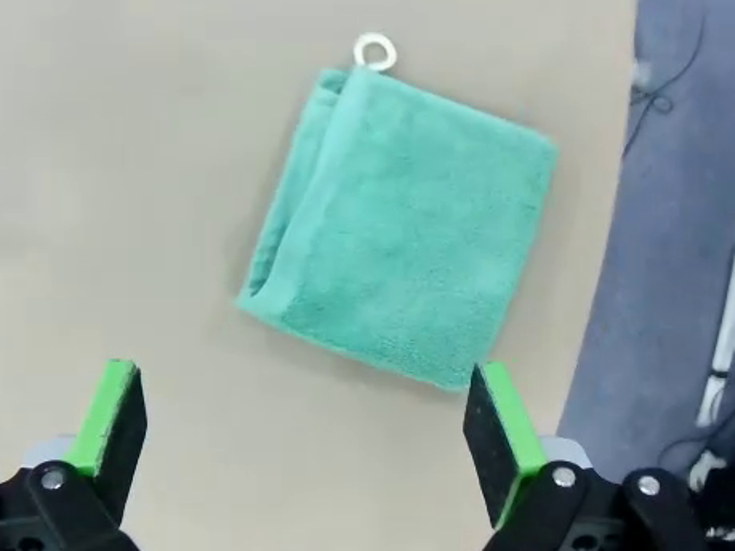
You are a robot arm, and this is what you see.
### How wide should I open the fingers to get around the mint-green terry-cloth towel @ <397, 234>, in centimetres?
I'd estimate 17 centimetres.

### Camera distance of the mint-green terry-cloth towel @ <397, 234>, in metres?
Close to 0.37 metres.

